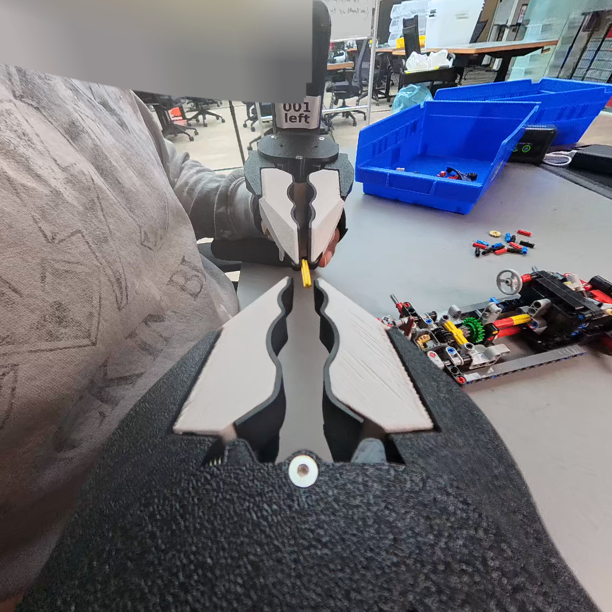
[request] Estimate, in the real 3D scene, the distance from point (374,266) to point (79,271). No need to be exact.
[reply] ~29cm
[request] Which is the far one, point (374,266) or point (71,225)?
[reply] point (374,266)
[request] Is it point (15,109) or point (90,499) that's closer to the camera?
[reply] point (90,499)
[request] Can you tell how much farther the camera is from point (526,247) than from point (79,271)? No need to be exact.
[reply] ~19cm
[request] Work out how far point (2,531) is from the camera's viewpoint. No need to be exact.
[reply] ~13cm
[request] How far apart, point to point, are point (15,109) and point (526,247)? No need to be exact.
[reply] ~48cm
